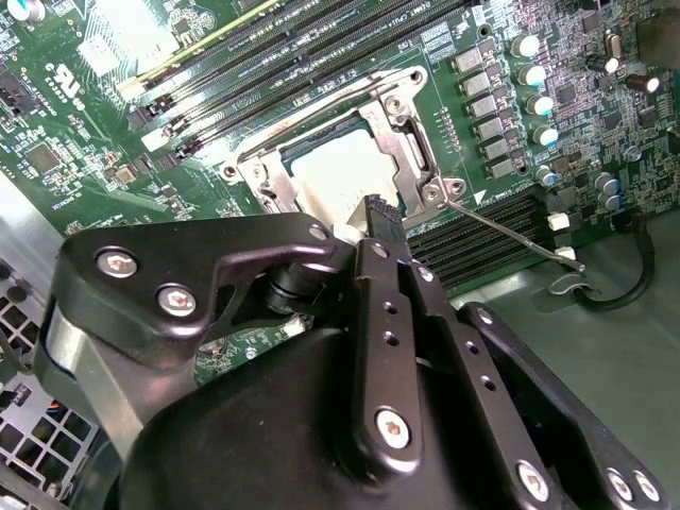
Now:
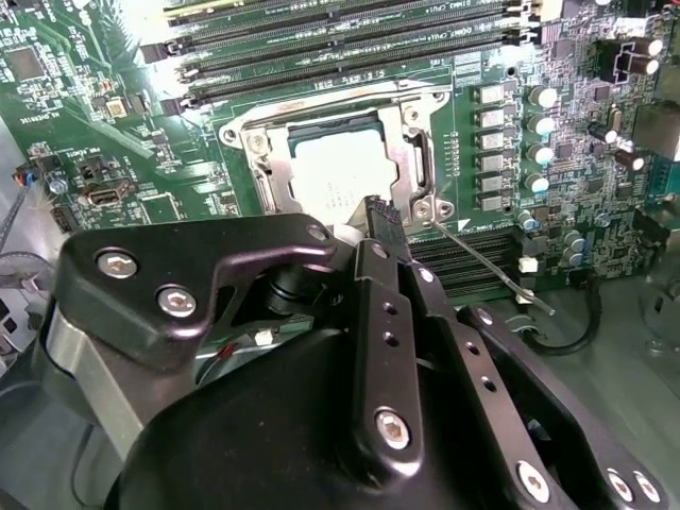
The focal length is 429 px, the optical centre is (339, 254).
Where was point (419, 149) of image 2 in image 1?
[411, 135]
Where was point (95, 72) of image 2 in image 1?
[99, 149]
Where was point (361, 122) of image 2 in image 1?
[347, 125]
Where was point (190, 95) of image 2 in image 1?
[181, 145]
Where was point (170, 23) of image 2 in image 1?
[146, 87]
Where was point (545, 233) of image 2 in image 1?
[571, 183]
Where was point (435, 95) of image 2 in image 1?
[412, 77]
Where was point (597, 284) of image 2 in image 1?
[643, 223]
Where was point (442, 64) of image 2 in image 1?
[411, 45]
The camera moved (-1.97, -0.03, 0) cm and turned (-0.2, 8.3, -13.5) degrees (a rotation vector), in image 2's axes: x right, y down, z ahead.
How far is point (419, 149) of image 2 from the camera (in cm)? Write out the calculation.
Match in image 1: (411, 135)
Lens distortion: small
Corrected for the turn = (411, 135) rotated by (0.2, -8.3, 13.5) degrees = (374, 148)
Shift in x = 374 - 419 = -45 px
Pixels from centre = 374 - 339 = 35 px
Depth = (focal length * move right - pixels from centre * move ahead) / shift = (429 * (-1.97) - 35 * 0) / (-45) = (-845.13 - 0) / (-45) = -845.13 / (-45) = 18.8 cm
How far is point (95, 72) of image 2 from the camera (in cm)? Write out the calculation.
Match in image 1: (99, 149)
Lens distortion: small
Corrected for the turn = (99, 149) rotated by (0.2, -8.3, 13.5) degrees = (46, 71)
Shift in x = 46 - 95 = -49 px
Pixels from centre = 46 - 339 = -293 px
Depth = (focal length * move right - pixels from centre * move ahead) / shift = (429 * (-1.97) - (-293) * 0) / (-49) = (-845.13 - 0) / (-49) = -845.13 / (-49) = 17.2 cm
